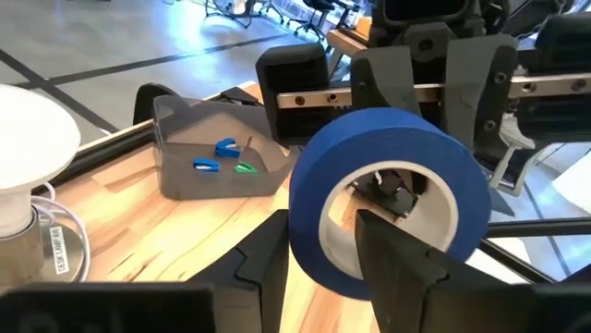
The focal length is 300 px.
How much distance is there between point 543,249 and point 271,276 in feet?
10.627

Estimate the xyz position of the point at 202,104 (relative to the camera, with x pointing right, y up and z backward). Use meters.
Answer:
(-0.147, 0.100, -0.463)

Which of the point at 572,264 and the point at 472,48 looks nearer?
the point at 472,48

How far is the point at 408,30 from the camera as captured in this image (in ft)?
0.523

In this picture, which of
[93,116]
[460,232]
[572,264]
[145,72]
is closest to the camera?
[460,232]

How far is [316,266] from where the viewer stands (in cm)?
10.1

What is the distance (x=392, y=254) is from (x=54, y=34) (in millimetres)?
2848

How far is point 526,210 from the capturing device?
2.898 metres

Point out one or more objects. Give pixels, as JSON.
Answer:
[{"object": "clear bin", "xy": [217, 152]}]

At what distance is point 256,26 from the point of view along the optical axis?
4.141 meters

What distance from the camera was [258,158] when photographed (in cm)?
53.2

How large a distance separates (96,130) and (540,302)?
189.8cm

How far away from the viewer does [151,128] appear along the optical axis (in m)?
0.464

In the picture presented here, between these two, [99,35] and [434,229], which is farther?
[99,35]

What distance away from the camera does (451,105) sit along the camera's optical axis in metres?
0.139

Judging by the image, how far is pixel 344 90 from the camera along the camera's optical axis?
0.589 ft

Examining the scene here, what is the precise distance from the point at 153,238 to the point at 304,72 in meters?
0.272

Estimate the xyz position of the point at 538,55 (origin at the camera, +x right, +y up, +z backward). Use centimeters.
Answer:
(12.7, 6.0, -15.6)
